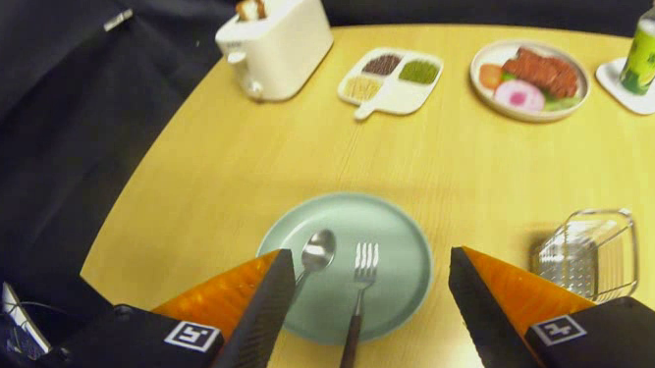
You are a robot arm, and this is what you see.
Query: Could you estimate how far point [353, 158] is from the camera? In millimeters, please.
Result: 461mm
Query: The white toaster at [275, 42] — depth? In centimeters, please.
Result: 49cm
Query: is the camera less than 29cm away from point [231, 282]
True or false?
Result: true
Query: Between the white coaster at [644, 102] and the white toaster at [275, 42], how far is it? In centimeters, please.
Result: 65cm
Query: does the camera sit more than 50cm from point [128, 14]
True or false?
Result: true
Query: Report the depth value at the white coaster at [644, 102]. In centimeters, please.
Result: 32cm
